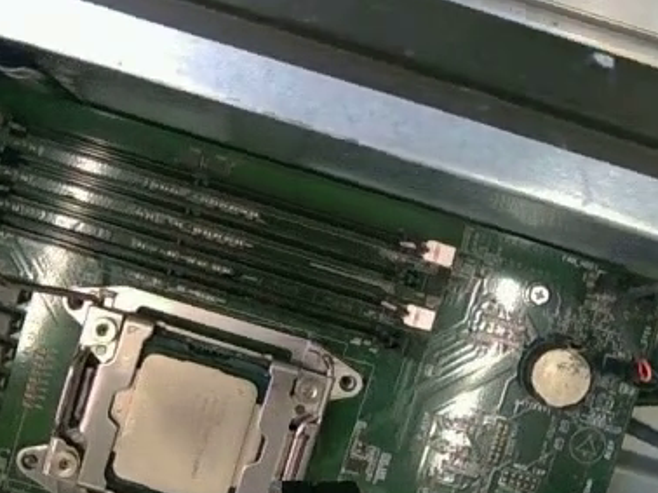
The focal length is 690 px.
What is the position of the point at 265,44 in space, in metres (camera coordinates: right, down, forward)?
(-0.007, -0.023, 0.079)

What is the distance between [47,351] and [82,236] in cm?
4.1

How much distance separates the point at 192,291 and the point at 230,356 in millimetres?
25

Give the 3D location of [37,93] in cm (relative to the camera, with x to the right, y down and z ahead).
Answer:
(-9.6, -5.1, 22.1)

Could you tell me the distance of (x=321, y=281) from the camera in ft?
0.758

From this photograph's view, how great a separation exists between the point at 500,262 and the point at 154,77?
180 millimetres

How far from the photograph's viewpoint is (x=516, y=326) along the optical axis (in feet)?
0.789

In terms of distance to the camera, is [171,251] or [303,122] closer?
[303,122]

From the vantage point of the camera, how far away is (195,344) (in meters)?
0.225

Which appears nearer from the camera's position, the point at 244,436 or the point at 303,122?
the point at 303,122

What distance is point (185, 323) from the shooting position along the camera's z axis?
0.228 m

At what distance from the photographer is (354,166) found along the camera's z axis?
0.206 meters

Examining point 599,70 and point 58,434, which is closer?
point 599,70

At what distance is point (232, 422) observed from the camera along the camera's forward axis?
0.224m

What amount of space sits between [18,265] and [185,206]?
0.196 ft

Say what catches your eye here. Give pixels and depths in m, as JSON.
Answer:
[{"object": "cpu", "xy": [185, 422], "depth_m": 0.222}]

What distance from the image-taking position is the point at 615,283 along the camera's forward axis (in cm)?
24.3

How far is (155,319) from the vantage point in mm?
226
